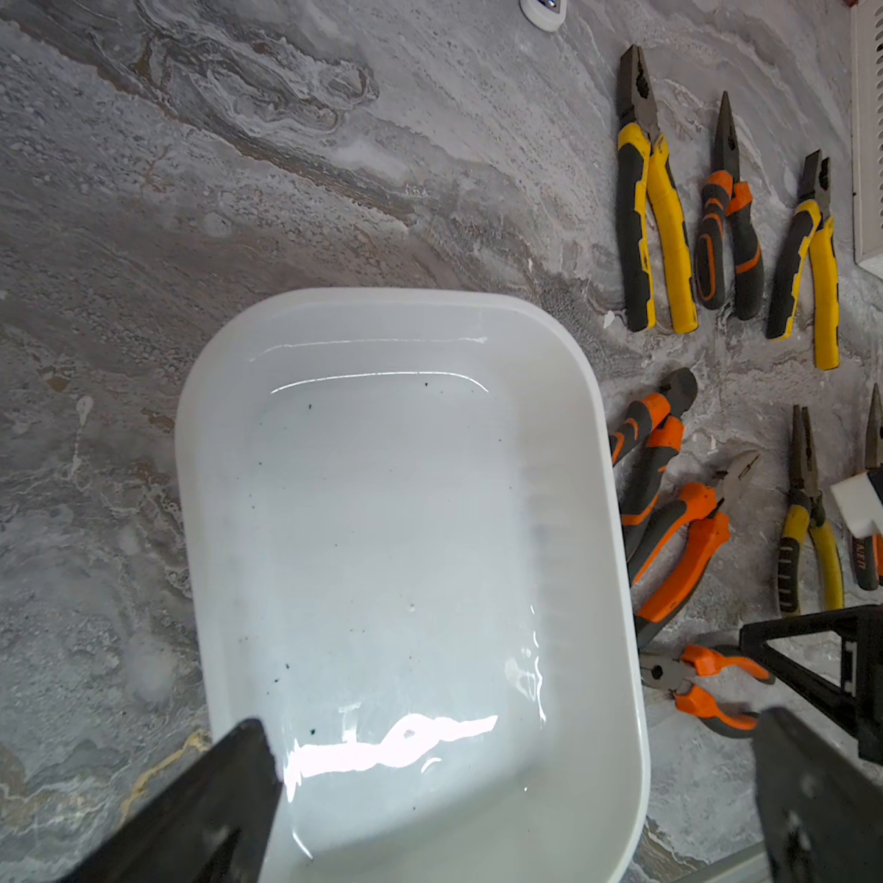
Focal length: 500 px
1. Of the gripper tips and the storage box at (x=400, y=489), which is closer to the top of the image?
the storage box at (x=400, y=489)
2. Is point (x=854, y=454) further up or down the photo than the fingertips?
up
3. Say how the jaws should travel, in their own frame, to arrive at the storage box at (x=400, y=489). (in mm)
left: 54 mm / down: 34 mm / forward: 141 mm
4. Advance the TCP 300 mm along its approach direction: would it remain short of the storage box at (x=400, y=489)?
no
